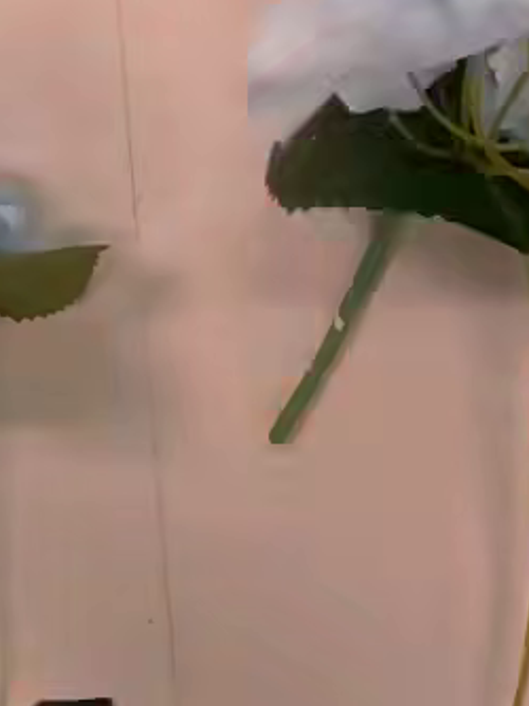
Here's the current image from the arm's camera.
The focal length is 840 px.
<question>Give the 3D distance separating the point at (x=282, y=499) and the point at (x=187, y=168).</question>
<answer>Taking depth into account, the point at (x=282, y=499) and the point at (x=187, y=168) are 12.3 cm apart.</answer>
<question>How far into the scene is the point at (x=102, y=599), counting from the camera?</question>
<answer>Along the camera's viewing axis, the point at (x=102, y=599) is 35.0 cm out.</answer>
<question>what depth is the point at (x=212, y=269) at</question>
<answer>The point at (x=212, y=269) lies at roughly 29.9 cm from the camera.</answer>
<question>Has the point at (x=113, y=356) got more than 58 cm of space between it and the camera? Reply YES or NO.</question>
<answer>NO</answer>
